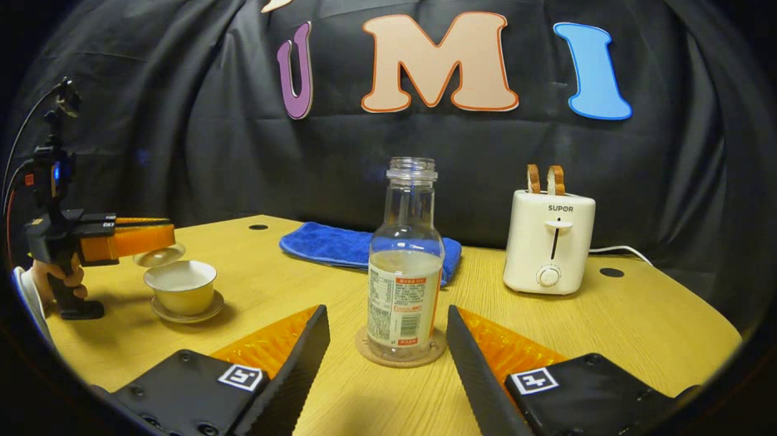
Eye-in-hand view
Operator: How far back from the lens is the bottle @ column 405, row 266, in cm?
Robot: 17.6 centimeters
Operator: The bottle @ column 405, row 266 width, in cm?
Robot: 5.3 centimeters
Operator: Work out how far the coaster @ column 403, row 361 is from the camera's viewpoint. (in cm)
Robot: 18.7 centimeters
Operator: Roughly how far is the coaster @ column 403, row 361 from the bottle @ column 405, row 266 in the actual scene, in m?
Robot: 0.107 meters
